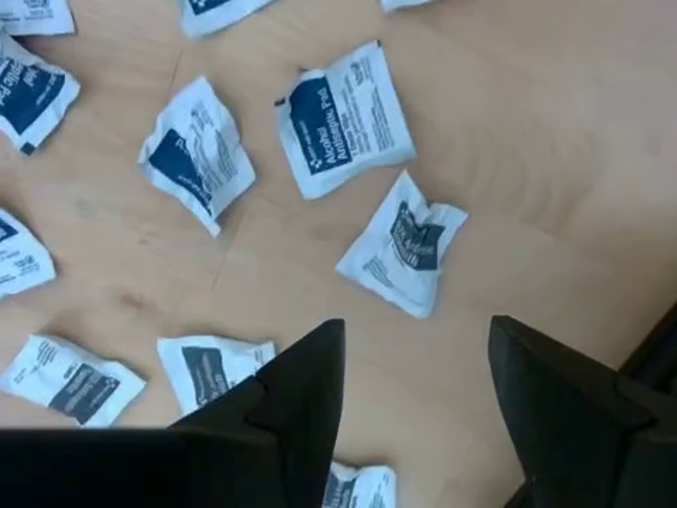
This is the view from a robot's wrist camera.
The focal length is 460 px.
**Question:** Which has the larger distance to the camera, the spot at pixel (x=54, y=264) or the spot at pixel (x=140, y=92)? Answer in a sentence.
**Answer:** The spot at pixel (x=54, y=264) is further.

**Question:** How far into the scene is the desk near (x=553, y=157), counting from the camera? Tell me briefly.
**Answer:** Looks like 178 mm.

**Question:** From the camera, how far is the spot at pixel (x=66, y=340)? Answer in a sentence.
**Answer:** The camera is 227 mm from the spot at pixel (x=66, y=340).

**Question:** please estimate depth for the spot at pixel (x=50, y=321)
Tell me briefly.
**Answer:** Close to 224 mm.

